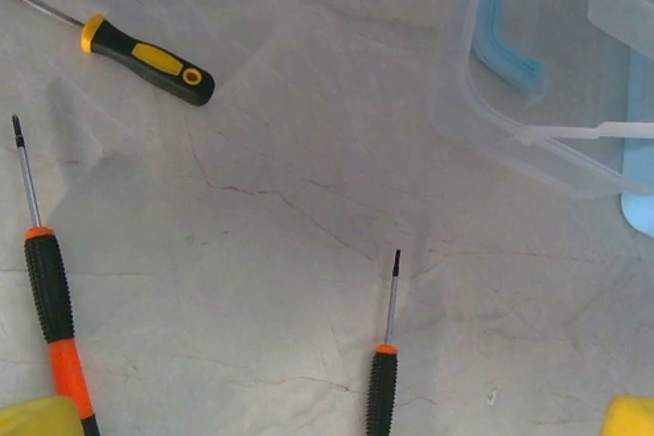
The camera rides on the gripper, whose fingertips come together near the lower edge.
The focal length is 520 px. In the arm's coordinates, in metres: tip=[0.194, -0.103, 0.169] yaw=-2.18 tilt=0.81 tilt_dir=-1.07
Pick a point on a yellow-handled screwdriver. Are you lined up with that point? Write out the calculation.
Yellow-handled screwdriver: pixel (148, 57)
Spot straight below the gripper: (189, 390)
Gap right in the picture ≈ -0.032 m
Gap up in the picture ≈ 0.145 m
Picture right, in the arm's axes = (cos(yaw), sin(yaw)) = (cos(-2.18), sin(-2.18)) = (-0.572, -0.820)
Picture up, in the arm's axes = (-sin(yaw), cos(yaw)) = (0.820, -0.572)
Move = gap right × picture right + gap up × picture up = -0.032 × (-0.572, -0.820) + 0.145 × (0.820, -0.572) = (0.137, -0.057) m
Target = tip + move = (0.194, -0.103) + (0.137, -0.057) = (0.331, -0.160) m
Distance to move = √(0.137² + (-0.057)²) = 0.148 m
Lined up (within 0.02 m)? 0.148 ≥ 0.02, so no
